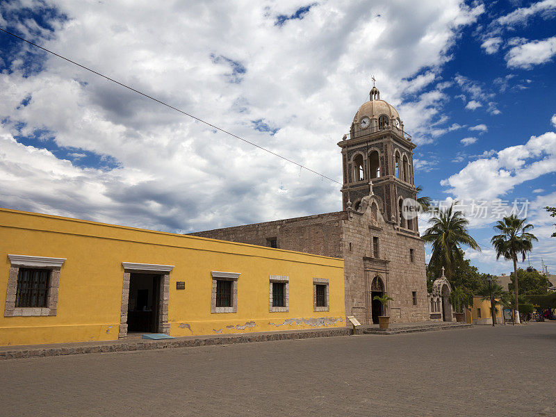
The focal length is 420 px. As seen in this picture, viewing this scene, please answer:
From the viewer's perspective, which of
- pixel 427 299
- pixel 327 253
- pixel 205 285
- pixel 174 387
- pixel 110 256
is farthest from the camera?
pixel 427 299

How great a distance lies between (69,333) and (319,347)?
759cm

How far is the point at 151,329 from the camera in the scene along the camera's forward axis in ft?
50.6

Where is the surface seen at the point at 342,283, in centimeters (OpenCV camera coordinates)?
(358, 416, 2302)

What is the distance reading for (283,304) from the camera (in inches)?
766

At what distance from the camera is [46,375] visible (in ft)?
24.4

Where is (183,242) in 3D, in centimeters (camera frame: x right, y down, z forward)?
(-352, 125, 1548)

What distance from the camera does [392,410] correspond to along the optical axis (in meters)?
5.12

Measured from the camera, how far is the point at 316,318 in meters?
21.0

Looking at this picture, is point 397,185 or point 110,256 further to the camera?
point 397,185

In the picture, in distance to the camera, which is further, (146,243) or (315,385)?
(146,243)

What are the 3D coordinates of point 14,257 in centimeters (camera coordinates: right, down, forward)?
(-712, 133, 1130)

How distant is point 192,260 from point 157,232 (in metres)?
1.81

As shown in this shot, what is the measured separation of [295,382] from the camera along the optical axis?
6.98 meters

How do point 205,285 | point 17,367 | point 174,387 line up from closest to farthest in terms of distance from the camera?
1. point 174,387
2. point 17,367
3. point 205,285

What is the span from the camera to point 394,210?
35344mm

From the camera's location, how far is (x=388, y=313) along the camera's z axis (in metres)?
26.3

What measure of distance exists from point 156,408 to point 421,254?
2958 cm

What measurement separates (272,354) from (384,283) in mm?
16802

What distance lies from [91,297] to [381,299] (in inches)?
593

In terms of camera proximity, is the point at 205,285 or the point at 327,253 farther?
the point at 327,253

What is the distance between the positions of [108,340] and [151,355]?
120 inches

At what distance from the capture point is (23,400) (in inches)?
218
